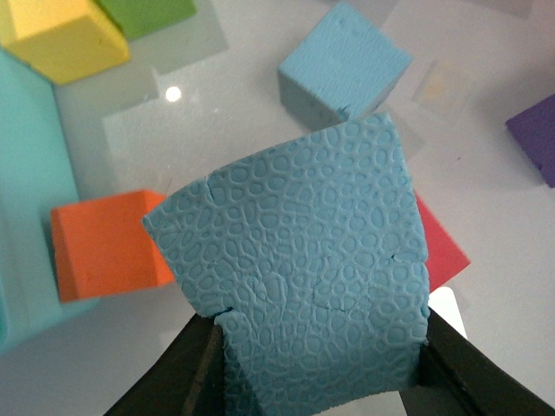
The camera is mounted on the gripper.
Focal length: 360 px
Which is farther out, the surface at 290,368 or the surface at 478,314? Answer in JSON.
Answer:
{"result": "surface at 478,314"}
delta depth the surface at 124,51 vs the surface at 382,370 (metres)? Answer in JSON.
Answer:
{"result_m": 0.204}
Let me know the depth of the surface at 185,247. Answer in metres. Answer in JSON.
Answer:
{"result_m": 0.077}
